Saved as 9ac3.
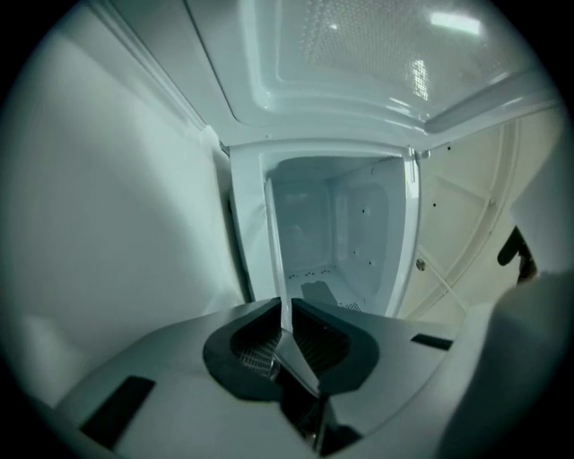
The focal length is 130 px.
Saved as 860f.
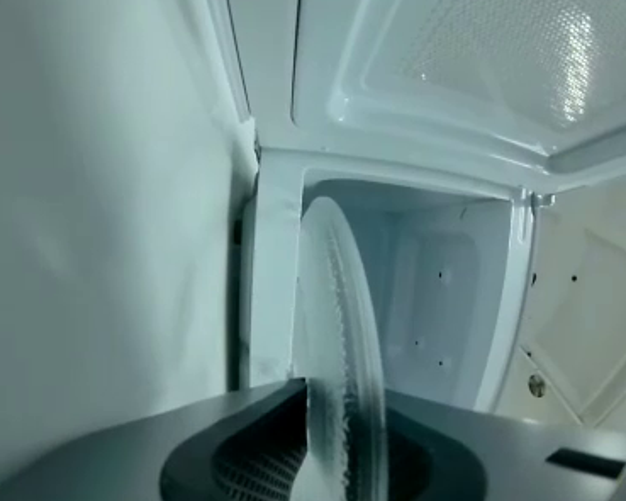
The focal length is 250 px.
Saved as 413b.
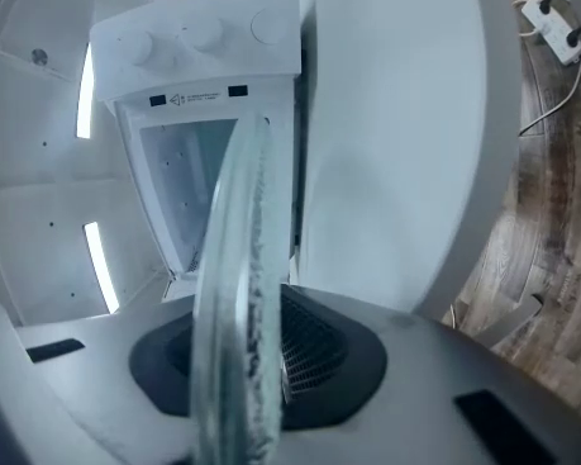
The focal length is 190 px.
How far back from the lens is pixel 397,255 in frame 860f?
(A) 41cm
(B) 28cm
A
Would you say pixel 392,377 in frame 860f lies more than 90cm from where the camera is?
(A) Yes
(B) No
B
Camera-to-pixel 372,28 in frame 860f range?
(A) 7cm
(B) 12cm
A
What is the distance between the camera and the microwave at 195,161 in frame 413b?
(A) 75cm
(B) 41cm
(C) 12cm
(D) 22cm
B
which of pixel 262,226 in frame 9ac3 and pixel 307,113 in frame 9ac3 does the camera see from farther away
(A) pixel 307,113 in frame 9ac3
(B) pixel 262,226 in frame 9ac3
B
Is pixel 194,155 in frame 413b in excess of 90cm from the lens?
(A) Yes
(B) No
B
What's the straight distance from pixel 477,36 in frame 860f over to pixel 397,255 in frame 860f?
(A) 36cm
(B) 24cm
A
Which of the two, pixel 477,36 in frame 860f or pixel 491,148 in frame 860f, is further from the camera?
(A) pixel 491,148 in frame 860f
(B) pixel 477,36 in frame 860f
A
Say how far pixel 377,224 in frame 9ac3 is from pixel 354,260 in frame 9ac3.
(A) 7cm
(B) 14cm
B
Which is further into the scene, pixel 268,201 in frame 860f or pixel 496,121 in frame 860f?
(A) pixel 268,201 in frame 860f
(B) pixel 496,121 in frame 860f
A
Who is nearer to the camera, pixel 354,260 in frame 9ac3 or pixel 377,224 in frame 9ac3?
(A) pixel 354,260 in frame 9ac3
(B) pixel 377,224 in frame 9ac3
B
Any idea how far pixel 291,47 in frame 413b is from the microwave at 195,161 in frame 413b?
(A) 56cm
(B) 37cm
B
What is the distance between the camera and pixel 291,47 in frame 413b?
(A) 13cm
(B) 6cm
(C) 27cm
A
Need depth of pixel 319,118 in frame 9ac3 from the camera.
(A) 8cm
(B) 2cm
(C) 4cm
A
